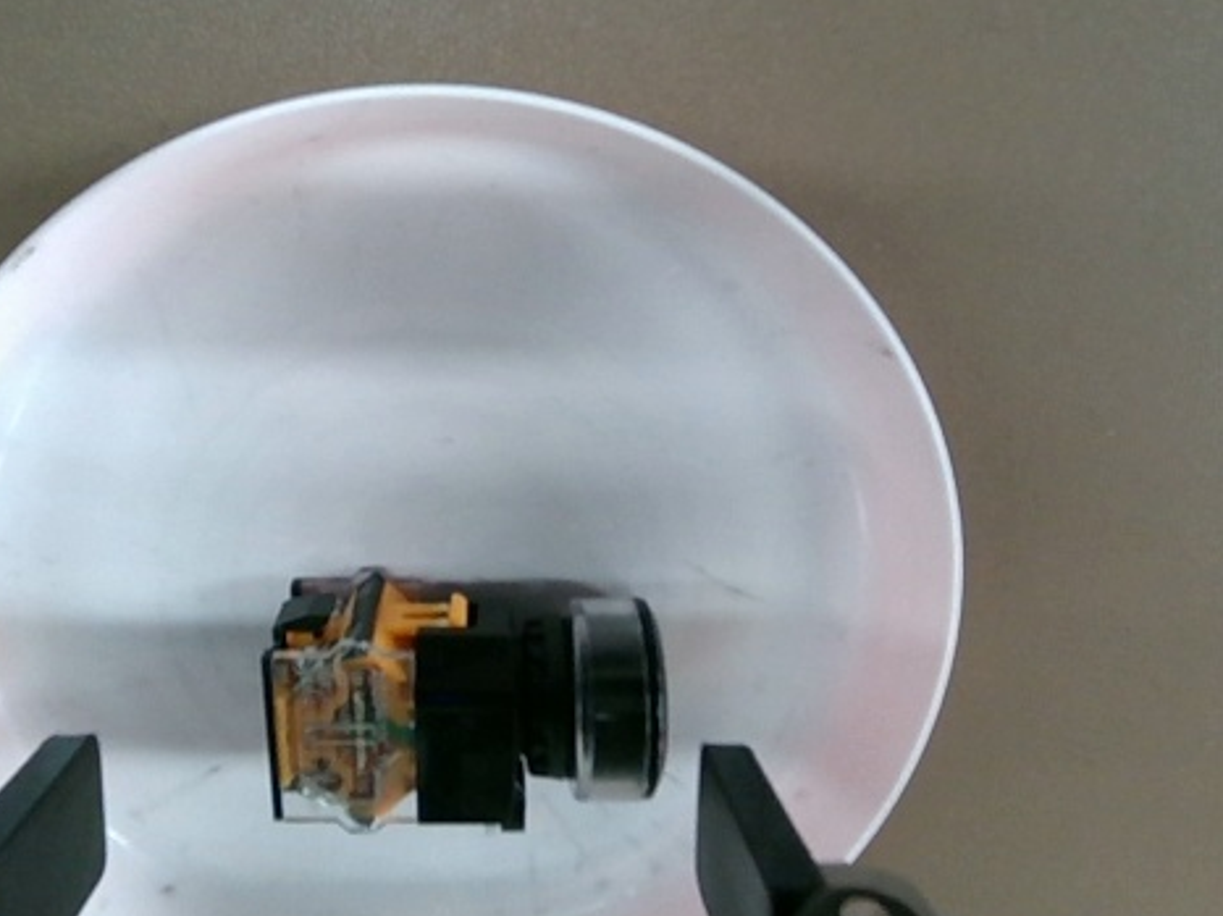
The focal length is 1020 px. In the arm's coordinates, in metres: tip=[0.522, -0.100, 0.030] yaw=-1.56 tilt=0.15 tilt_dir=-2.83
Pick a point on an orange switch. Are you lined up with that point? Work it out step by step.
Orange switch: pixel (457, 704)
Where the gripper would land: (409, 752)
Offset right in the image ≈ 0.008 m
Offset up in the image ≈ 0.008 m
Image right, in the arm's axes = (cos(yaw), sin(yaw)) = (cos(-1.56), sin(-1.56)) = (0.011, -1.000)
Image up, in the arm's axes = (-sin(yaw), cos(yaw)) = (1.000, 0.011)
Move = offset right · image right + offset up · image up = 0.008 · (0.011, -1.000) + 0.008 · (1.000, 0.011) = (0.008, -0.008) m
Target = tip + move = (0.522, -0.100) + (0.008, -0.008) = (0.530, -0.108) m
Distance to move = √(0.008² + (-0.008)²) = 0.011 m
Lined up (within 0.02 m)? 0.011 < 0.02, so yes
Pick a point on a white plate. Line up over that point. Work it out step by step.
White plate: pixel (418, 290)
Where the gripper would land: (409, 752)
Offset right in the image ≈ 0.003 m
Offset up in the image ≈ 0.073 m
Image right, in the arm's axes = (cos(yaw), sin(yaw)) = (cos(-1.56), sin(-1.56)) = (0.011, -1.000)
Image up, in the arm's axes = (-sin(yaw), cos(yaw)) = (1.000, 0.011)
Move = offset right · image right + offset up · image up = 0.003 · (0.011, -1.000) + 0.073 · (1.000, 0.011) = (0.073, -0.002) m
Target = tip + move = (0.522, -0.100) + (0.073, -0.002) = (0.595, -0.102) m
Distance to move = √(0.073² + (-0.002)²) = 0.073 m
Lined up to begin with (within 0.02 m)? 0.073 ≥ 0.02, so no
